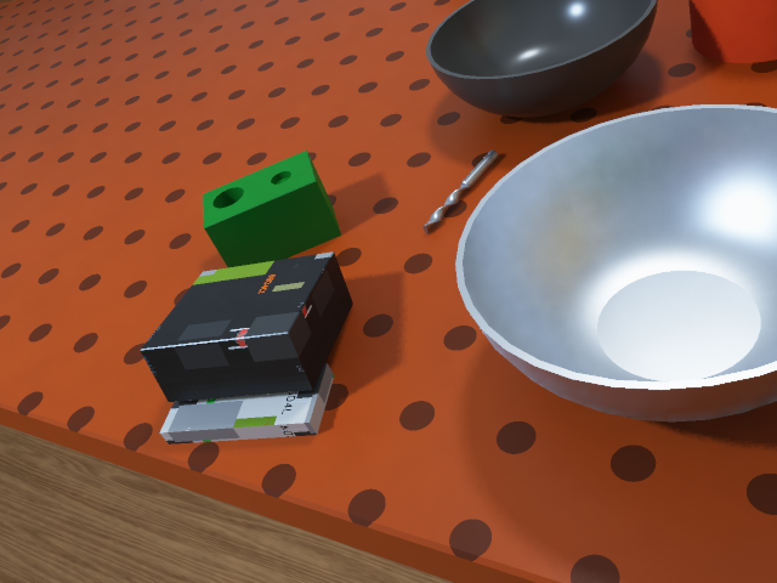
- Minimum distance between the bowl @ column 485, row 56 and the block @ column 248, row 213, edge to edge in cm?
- 10 centimetres
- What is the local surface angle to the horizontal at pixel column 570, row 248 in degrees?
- 47 deg
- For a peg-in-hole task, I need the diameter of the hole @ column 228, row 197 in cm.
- 2 centimetres
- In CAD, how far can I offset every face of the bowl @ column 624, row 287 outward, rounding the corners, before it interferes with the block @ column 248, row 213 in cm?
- 13 centimetres
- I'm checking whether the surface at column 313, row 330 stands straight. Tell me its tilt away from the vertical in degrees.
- 0 deg
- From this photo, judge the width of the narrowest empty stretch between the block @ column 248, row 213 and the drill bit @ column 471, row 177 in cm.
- 6 centimetres
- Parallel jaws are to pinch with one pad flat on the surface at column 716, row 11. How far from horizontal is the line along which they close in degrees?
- 0 deg
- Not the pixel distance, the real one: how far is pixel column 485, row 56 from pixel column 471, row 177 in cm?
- 13 centimetres
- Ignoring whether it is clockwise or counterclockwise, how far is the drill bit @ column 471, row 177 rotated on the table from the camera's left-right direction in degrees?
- 51 deg
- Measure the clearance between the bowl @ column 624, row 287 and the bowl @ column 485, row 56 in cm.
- 9 centimetres
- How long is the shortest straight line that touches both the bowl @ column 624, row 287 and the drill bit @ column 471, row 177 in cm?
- 9 centimetres
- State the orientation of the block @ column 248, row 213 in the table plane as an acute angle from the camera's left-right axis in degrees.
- 13 deg
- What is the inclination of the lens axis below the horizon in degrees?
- 38 deg
